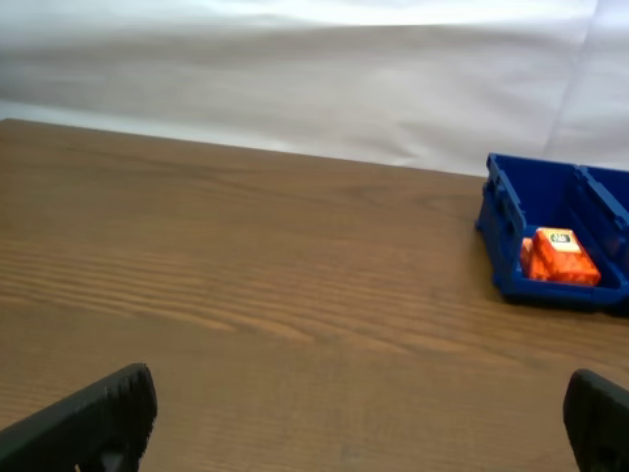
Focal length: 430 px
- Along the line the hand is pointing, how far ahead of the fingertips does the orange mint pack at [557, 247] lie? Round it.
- 11 in
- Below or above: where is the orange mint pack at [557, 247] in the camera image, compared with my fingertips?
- above
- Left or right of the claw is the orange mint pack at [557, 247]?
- right
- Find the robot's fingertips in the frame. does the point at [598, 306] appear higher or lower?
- higher
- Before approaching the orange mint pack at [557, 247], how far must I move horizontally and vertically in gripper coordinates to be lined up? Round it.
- 7 in right; 4 in down
